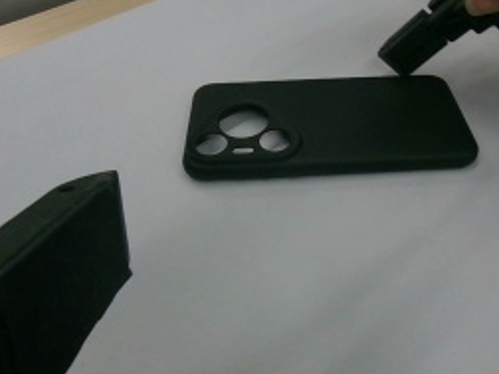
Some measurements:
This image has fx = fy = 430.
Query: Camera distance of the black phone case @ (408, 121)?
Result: about 0.259 m
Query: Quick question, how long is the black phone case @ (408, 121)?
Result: about 0.165 m
